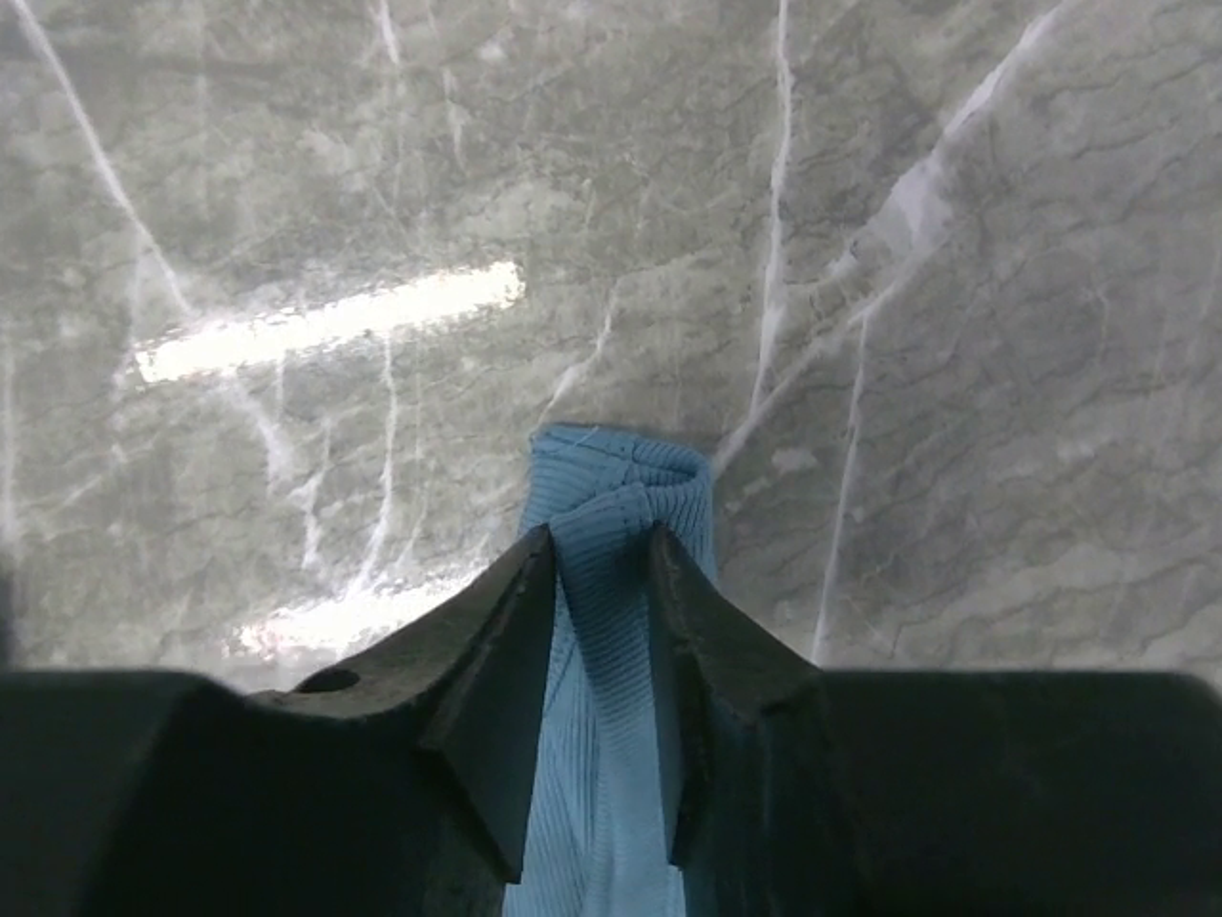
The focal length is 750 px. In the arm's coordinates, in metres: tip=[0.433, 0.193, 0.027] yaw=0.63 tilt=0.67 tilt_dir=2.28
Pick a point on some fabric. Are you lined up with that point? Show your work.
Fabric: at (604, 486)
Going straight down, the gripper lands at: (599, 547)
Gap right in the picture ≈ 0.001 m
Gap up in the picture ≈ 0.012 m
Picture right, in the arm's axes = (cos(yaw), sin(yaw)) = (cos(0.63), sin(0.63)) = (0.808, 0.589)
Picture up, in the arm's axes = (-sin(yaw), cos(yaw)) = (-0.589, 0.808)
Move = gap right × picture right + gap up × picture up = 0.001 × (0.808, 0.589) + 0.012 × (-0.589, 0.808) = (-0.006, 0.010) m
Target = tip + move = (0.433, 0.193) + (-0.006, 0.010) = (0.427, 0.203) m
Distance to move = √((-0.006)² + 0.010²) = 0.012 m
Lined up (within 0.02 m)? 0.012 < 0.02, so yes
